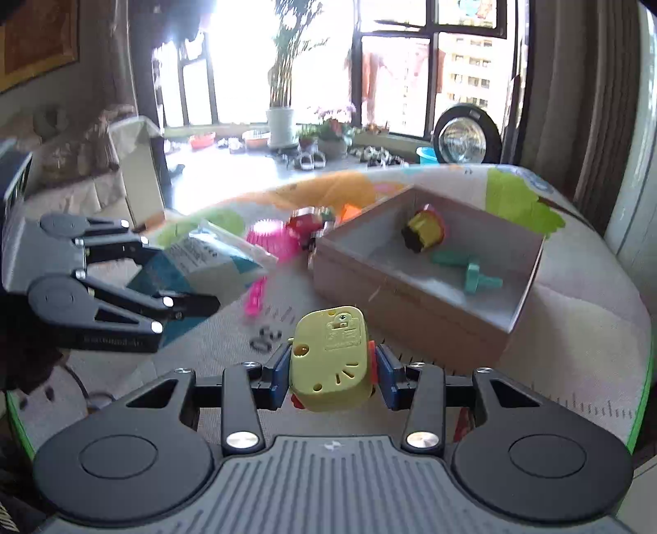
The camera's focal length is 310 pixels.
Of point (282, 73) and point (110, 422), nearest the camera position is point (110, 422).
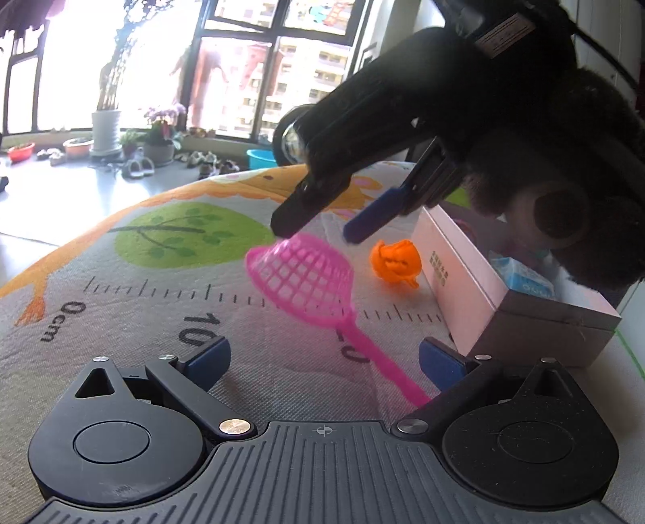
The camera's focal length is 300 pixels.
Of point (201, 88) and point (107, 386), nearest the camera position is point (107, 386).
